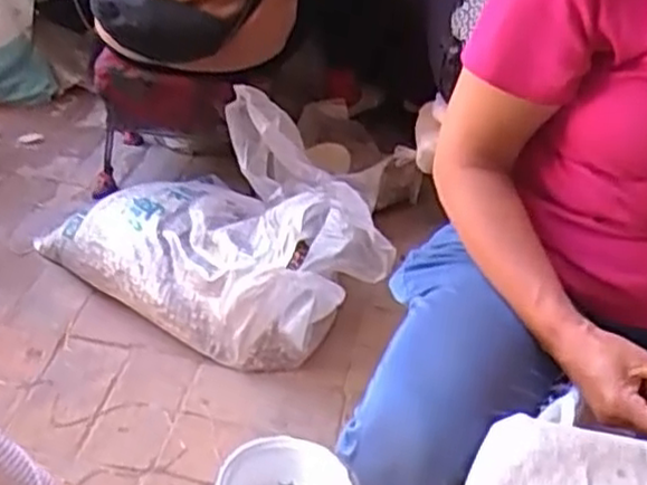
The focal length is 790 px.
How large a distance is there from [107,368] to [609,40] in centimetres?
87.2

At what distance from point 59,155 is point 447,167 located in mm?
1143

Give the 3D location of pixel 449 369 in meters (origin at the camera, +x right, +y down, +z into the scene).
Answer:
(0.114, 0.115, 0.722)

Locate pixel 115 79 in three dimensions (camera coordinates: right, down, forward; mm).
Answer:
(-387, -302, 1466)

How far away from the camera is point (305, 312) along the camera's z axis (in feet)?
4.10

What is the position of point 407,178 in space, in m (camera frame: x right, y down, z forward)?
(0.167, -0.128, 1.589)

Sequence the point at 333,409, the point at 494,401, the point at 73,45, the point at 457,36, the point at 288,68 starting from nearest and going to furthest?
1. the point at 494,401
2. the point at 333,409
3. the point at 457,36
4. the point at 288,68
5. the point at 73,45

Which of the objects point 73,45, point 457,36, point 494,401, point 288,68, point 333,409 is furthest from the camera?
point 73,45

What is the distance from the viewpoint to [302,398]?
4.048ft

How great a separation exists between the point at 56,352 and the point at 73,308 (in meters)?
0.10

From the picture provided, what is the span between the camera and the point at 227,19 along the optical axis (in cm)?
135.4

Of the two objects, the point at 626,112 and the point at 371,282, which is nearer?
the point at 626,112

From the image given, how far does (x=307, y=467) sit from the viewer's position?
107.8cm

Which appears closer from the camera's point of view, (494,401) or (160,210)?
(494,401)

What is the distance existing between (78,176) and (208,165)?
27.7cm

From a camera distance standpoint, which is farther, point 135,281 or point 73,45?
point 73,45

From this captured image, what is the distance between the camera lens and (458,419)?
686mm

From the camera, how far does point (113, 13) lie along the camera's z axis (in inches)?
51.75

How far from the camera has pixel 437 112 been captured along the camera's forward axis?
4.800 ft

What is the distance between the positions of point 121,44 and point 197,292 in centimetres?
45.8

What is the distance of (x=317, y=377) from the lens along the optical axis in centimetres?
127.4

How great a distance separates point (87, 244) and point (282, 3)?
532mm

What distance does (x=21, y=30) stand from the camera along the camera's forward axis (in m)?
1.85
